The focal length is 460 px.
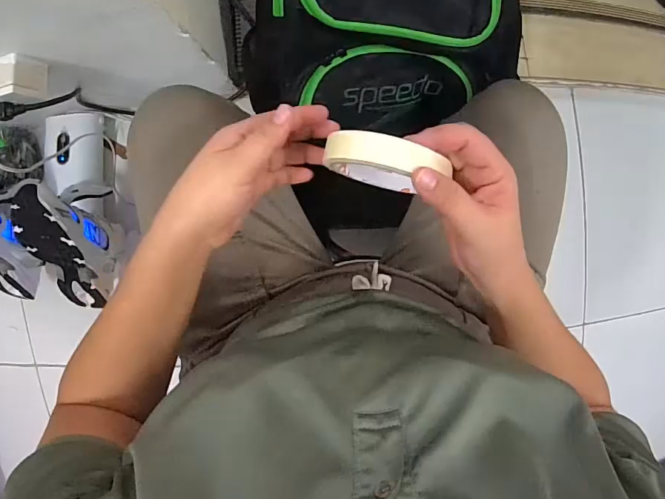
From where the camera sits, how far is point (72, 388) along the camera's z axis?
308 mm

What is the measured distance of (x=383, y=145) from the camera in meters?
0.273

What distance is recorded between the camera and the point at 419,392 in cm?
24.7

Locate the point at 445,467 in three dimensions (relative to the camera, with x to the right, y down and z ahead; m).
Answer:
(0.061, 0.110, 0.211)

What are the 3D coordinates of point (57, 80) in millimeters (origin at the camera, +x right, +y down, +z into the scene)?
(-379, -242, 525)

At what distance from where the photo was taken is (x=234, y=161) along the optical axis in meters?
0.284

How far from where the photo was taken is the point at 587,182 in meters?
0.776

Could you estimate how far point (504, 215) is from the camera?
0.279 m

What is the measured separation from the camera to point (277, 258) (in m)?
0.454

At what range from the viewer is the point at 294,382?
0.819 ft

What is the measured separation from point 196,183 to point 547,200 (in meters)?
0.352

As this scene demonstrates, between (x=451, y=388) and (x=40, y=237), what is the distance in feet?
1.907

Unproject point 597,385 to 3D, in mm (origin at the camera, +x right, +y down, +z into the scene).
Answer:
(237, 116, 339)

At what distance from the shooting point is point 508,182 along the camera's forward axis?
0.917 feet
